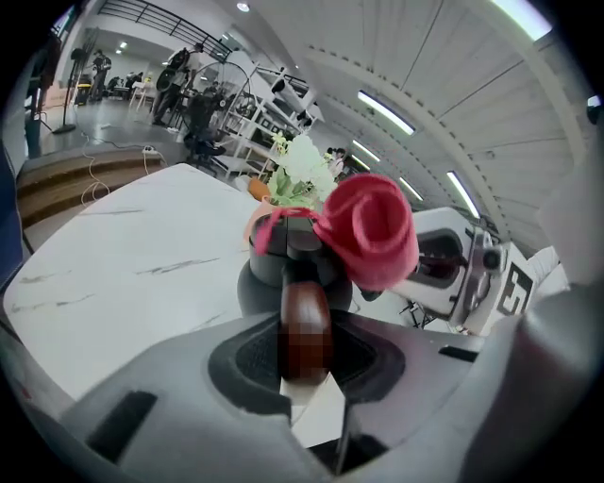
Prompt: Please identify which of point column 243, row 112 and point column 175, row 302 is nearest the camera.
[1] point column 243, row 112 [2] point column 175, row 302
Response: 2

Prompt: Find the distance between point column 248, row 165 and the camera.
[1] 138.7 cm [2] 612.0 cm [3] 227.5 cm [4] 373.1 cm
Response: 3

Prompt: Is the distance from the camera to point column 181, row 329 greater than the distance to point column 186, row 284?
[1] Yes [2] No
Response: 2

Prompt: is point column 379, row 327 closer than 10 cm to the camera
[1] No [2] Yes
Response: 2

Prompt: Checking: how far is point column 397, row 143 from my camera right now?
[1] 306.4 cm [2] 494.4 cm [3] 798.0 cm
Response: 1

